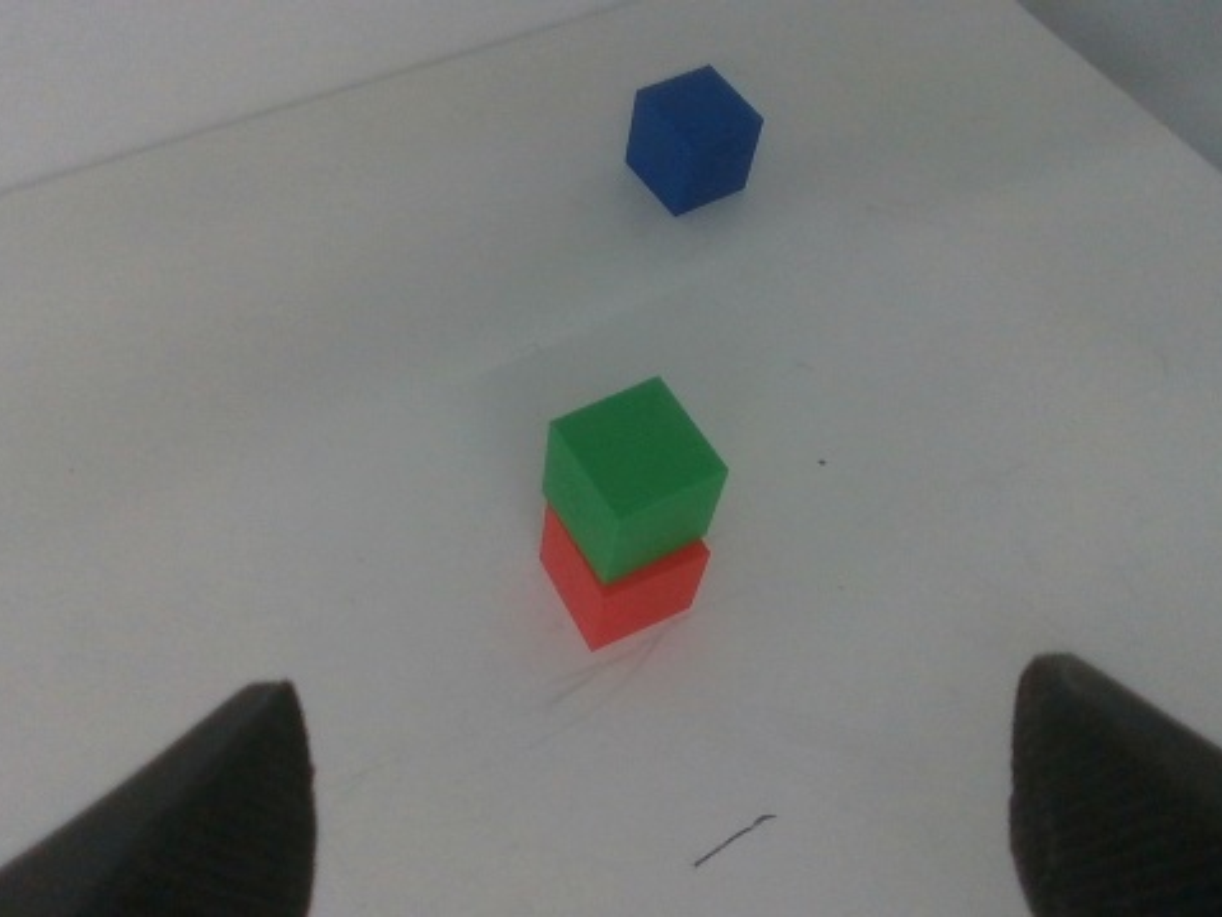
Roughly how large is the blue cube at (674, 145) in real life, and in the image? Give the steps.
Actual size ≈ 8.0 cm
Opposite edges: (628, 165), (756, 112)
Apparent size = √((756 - 628)² + (165 - 112)²) = 139 px
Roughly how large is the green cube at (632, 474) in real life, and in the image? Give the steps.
Actual size ≈ 6.7 cm
Opposite edges: (596, 402), (670, 551)
Apparent size = √((670 - 596)² + (551 - 402)²) = 166 px
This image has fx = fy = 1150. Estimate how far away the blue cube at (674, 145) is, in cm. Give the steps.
Distance from the camera = focal length × actual size / apparent size = 1150 × 8.0 / 139 = 66.2 cm
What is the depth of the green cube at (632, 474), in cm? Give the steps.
Distance from the camera = focal length × actual size / apparent size = 1150 × 6.7 / 166 = 46.4 cm
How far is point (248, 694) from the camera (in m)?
0.11
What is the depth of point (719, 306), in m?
0.62
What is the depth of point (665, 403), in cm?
45.3
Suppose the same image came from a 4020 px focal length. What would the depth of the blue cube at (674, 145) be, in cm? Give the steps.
Distance from the camera = focal length × actual size / apparent size = 4020 × 8.0 / 139 = 231.4 cm
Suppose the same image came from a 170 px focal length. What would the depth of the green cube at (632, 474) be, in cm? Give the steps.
Distance from the camera = focal length × actual size / apparent size = 170 × 6.7 / 166 = 6.9 cm
